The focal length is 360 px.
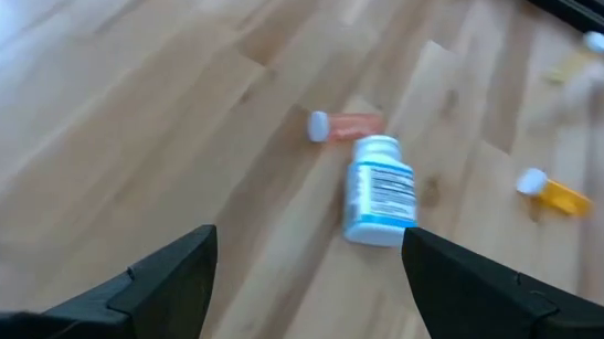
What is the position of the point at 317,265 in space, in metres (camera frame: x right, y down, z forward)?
(0.012, 0.073, 0.272)

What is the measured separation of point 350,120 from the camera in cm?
34.2

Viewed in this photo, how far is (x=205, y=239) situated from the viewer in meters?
0.092

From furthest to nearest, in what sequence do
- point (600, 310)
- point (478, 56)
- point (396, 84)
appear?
point (478, 56) → point (396, 84) → point (600, 310)

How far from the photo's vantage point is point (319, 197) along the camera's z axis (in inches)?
11.80

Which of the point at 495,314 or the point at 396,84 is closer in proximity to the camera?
the point at 495,314

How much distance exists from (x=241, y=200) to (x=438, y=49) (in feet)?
1.023

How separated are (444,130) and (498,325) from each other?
33.4 centimetres

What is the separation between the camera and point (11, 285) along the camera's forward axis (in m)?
0.209

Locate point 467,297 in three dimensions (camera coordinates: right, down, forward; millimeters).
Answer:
(36, 28, 77)

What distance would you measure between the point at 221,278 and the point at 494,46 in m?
0.443

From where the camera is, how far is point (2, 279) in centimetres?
20.8

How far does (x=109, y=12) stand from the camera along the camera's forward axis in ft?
1.074

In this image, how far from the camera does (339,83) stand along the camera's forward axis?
0.366 meters

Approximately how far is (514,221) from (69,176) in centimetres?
38.5

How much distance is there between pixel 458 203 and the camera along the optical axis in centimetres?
33.8

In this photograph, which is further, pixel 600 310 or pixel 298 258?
pixel 298 258

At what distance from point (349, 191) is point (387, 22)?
0.247m

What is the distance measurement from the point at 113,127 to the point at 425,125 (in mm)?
292

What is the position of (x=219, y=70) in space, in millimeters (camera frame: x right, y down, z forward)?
(-77, -92, 332)

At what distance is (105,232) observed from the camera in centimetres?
23.9

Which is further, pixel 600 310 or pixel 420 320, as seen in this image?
pixel 420 320

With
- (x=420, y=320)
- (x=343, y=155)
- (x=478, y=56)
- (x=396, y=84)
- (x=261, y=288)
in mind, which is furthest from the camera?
(x=478, y=56)
